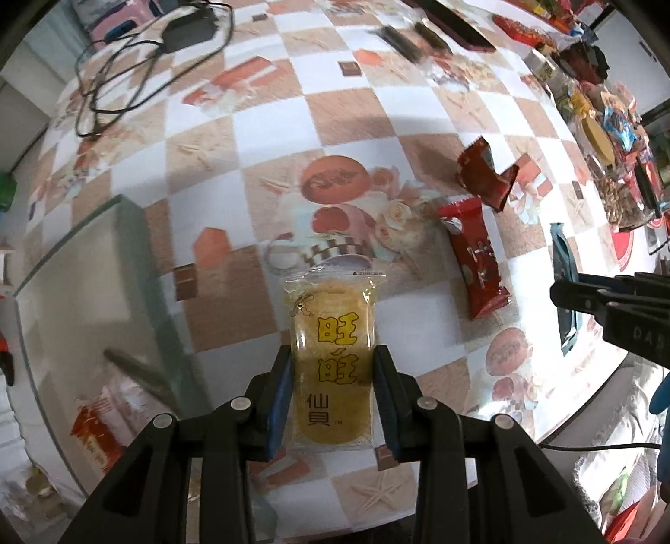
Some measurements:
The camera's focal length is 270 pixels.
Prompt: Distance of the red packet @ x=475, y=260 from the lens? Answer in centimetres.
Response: The red packet @ x=475, y=260 sits about 19.0 cm away.

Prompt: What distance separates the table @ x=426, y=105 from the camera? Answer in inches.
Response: Close to 8.8 in.

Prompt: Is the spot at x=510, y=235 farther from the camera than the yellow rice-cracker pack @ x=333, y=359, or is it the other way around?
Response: That would be the spot at x=510, y=235.

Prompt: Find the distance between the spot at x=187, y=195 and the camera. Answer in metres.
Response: About 0.189 m from the camera.

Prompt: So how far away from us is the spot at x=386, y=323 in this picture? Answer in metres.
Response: That's 0.193 m.

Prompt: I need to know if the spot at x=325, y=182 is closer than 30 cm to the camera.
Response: yes

